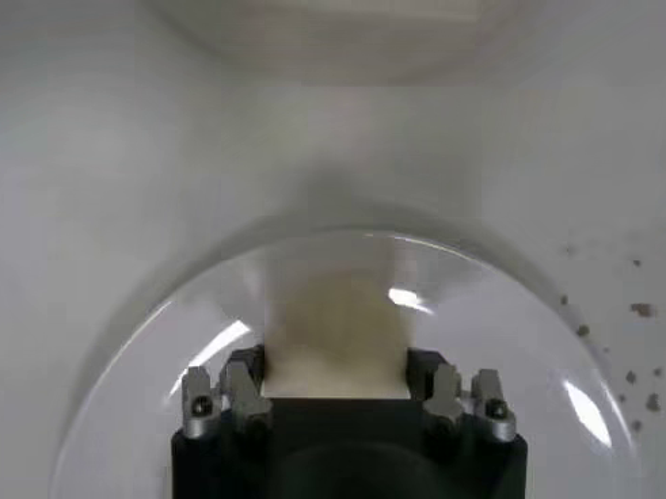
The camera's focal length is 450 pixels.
The camera sees the spot at 586,297 at a depth of 0.282 m.
The camera sees the spot at 320,407 at a depth of 0.168 m.
The camera sees the spot at 33,179 at a depth of 0.249 m.
The camera sees the spot at 616,262 at a depth of 0.289 m.
The camera sees the spot at 16,46 at a depth of 0.257 m.
